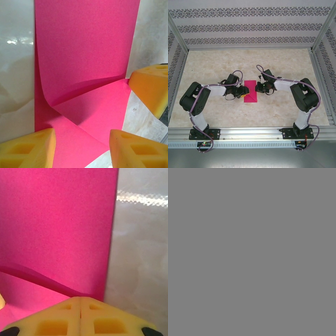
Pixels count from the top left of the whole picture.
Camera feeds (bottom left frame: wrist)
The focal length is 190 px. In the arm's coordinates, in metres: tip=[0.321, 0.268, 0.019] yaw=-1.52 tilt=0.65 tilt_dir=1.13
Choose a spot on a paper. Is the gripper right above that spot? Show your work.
Paper: pixel (51, 202)
Where the gripper would land: (92, 298)
Error right in the picture: about -0.024 m
Error up in the picture: about 0.050 m
Picture right, in the arm's axes = (cos(yaw), sin(yaw)) = (cos(-1.52), sin(-1.52)) = (0.051, -0.999)
Picture up, in the arm's axes = (-sin(yaw), cos(yaw)) = (0.999, 0.051)
Move = error right * picture right + error up * picture up = -0.024 * (0.051, -0.999) + 0.050 * (0.999, 0.051) = (0.049, 0.027) m
New position = tip + move = (0.321, 0.268) + (0.049, 0.027) = (0.370, 0.295) m
Distance to move = sqrt(0.049^2 + 0.027^2) = 0.056 m
Lined up (within 0.02 m)? 0.056 >= 0.02, so no
